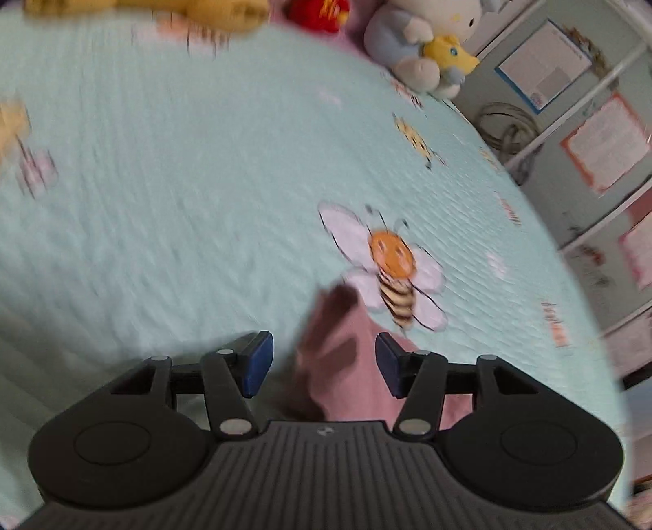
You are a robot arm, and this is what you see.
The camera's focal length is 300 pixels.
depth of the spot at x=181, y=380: 3 in
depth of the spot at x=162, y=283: 6 in
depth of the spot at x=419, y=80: 30 in
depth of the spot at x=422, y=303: 11 in
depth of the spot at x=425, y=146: 21 in
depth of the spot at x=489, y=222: 21 in
